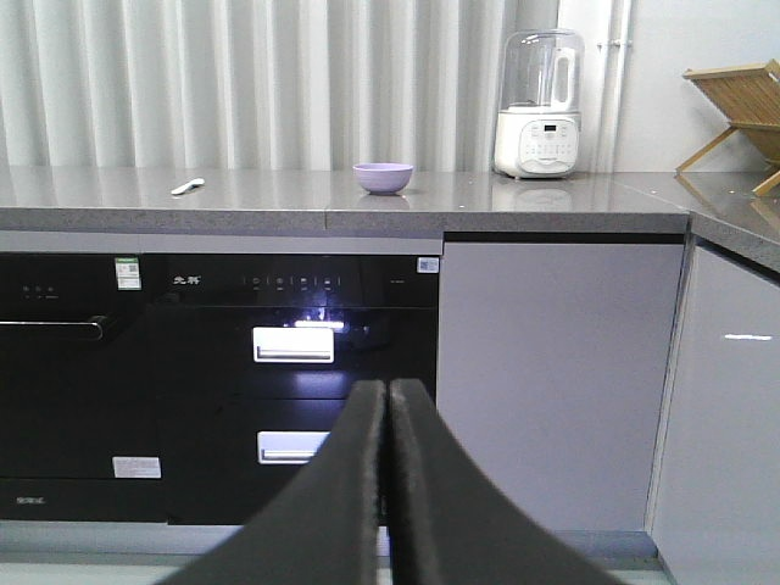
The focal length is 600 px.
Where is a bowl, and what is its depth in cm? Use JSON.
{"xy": [378, 177], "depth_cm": 131.2}
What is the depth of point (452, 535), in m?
0.068
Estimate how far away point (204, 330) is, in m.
1.208
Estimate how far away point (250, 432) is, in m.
1.276
